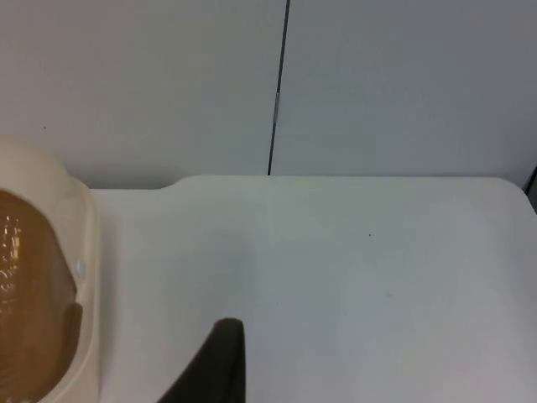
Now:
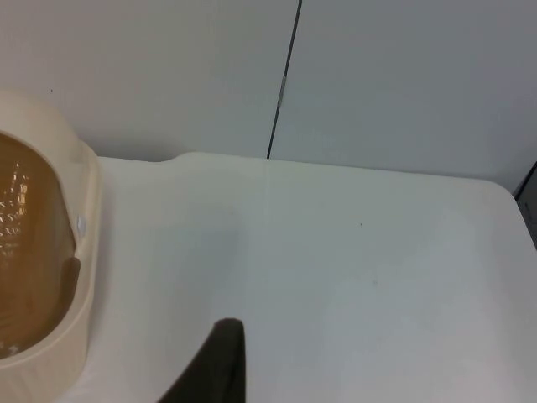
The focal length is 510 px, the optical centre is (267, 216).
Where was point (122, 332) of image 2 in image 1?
[134, 371]
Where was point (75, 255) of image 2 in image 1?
[77, 300]
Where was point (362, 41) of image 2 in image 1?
[353, 50]
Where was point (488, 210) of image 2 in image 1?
[500, 208]
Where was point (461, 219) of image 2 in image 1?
[473, 220]
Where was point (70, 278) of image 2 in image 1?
[73, 325]
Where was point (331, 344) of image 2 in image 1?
[349, 364]
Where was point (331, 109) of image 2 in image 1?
[328, 120]
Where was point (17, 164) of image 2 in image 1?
[7, 218]
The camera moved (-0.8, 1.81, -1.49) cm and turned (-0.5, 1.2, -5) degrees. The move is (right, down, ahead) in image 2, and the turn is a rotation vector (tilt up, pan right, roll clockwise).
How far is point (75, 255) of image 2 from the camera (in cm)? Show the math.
Match in image 1: (77, 300)
Lens distortion: small
Without the rotation = (77, 300) rotated by (0.5, -1.2, 5) degrees = (59, 279)
Disparity in y = 279 - 255 = 24 px
Pixels from centre = 279 - 216 = 63 px
Depth = (focal length * move down - pixels from centre * move ahead) / disparity = (510 * 1.81 - 63 * (-1.49)) / 24 = (923.1 - (-93.87)) / 24 = 1016.97 / 24 = 42.4 cm
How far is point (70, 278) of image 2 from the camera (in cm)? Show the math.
Match in image 1: (73, 325)
Lens distortion: small
Without the rotation = (73, 325) rotated by (0.5, -1.2, 5) degrees = (52, 303)
Disparity in y = 303 - 278 = 25 px
Pixels from centre = 303 - 216 = 87 px
Depth = (focal length * move down - pixels from centre * move ahead) / disparity = (510 * 1.81 - 87 * (-1.49)) / 25 = (923.1 - (-129.63)) / 25 = 1052.73 / 25 = 42.1 cm
